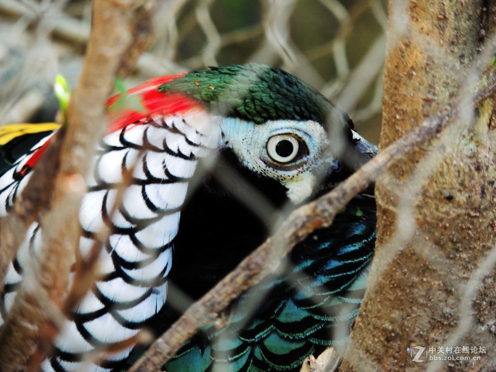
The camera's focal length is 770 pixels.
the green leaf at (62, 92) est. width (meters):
0.004
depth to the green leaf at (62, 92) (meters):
0.214
